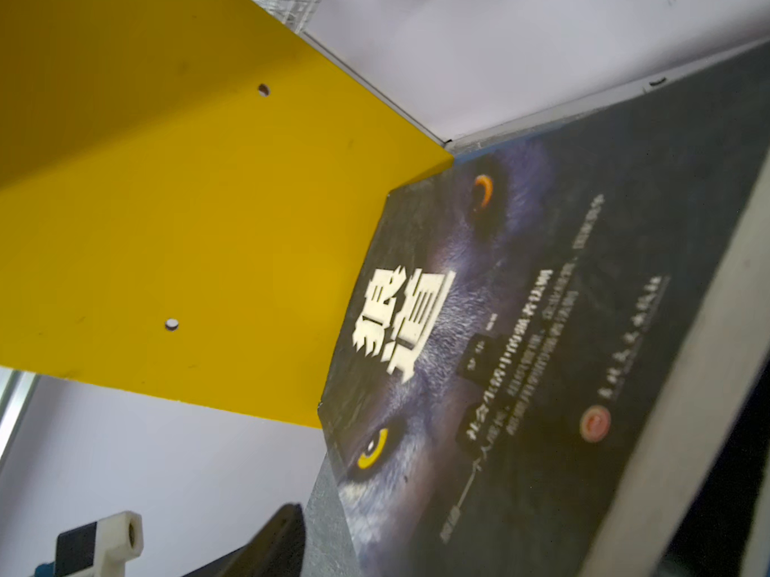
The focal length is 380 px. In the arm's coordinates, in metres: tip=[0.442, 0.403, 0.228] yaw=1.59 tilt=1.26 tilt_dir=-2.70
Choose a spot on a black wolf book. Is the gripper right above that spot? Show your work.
Black wolf book: pixel (520, 334)
Where the gripper would land: (421, 524)
Offset right in the image ≈ 0.036 m
Offset up in the image ≈ 0.036 m
Image right, in the arm's axes = (cos(yaw), sin(yaw)) = (cos(1.59), sin(1.59)) = (-0.019, 1.000)
Image up, in the arm's axes = (-sin(yaw), cos(yaw)) = (-1.000, -0.019)
Move = offset right · image right + offset up · image up = 0.036 · (-0.019, 1.000) + 0.036 · (-1.000, -0.019) = (-0.037, 0.035) m
Target = tip + move = (0.442, 0.403) + (-0.037, 0.035) = (0.405, 0.438) m
Length of the move = √((-0.037)² + 0.035²) = 0.051 m
Lined up (within 0.02 m)? 0.051 ≥ 0.02, so no
